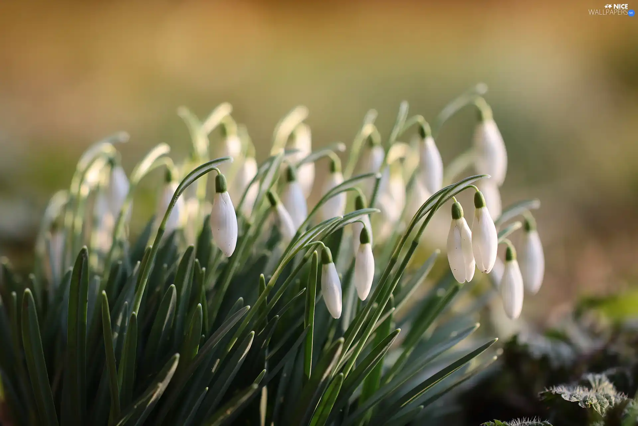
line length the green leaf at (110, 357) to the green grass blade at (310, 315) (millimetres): 61
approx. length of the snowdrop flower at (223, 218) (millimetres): 26
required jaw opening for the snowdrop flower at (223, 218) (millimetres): 8
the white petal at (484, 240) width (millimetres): 8
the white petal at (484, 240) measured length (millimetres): 20
